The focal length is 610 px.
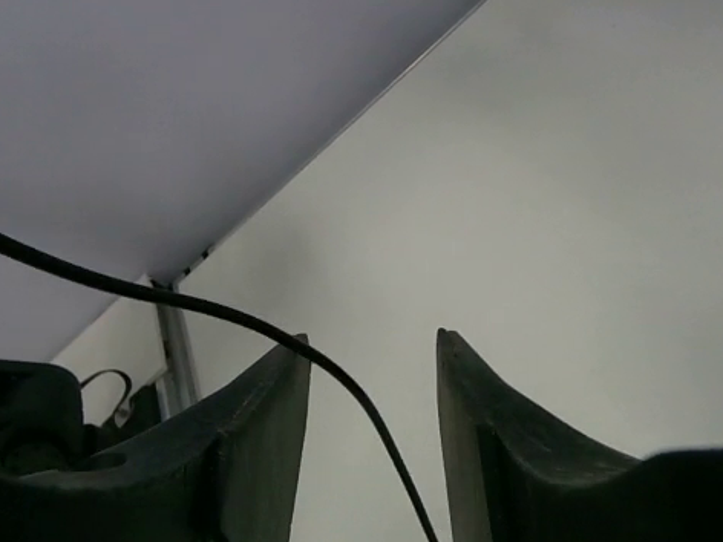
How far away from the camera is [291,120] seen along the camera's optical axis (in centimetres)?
70.7

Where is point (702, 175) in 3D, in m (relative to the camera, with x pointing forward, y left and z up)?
(0.360, -0.210, 0.059)

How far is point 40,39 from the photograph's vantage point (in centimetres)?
58.3

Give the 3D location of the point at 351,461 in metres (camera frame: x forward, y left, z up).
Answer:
(0.404, 0.006, -0.127)

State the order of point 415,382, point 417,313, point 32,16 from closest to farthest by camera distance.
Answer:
point 415,382 → point 417,313 → point 32,16

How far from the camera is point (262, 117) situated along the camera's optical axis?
0.694 metres

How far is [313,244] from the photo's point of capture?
573 mm

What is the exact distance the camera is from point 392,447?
0.387m

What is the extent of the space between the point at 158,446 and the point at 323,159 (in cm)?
58.5

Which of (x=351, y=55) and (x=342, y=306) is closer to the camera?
(x=342, y=306)

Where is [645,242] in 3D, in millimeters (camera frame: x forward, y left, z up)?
(360, -173, 17)

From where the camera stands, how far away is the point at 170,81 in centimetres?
64.2

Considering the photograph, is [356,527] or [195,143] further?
[195,143]

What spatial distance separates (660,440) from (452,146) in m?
0.312

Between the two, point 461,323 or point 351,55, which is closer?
point 461,323

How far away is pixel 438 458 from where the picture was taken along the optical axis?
36.5 cm

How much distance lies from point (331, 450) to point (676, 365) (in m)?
0.229

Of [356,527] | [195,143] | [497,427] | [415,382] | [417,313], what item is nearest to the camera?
[497,427]

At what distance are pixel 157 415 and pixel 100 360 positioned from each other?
15.3cm

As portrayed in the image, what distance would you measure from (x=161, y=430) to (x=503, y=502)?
5.3cm

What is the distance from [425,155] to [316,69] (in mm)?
216

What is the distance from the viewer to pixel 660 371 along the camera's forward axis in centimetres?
31.2

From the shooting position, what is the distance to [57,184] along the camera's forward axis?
65.6 centimetres
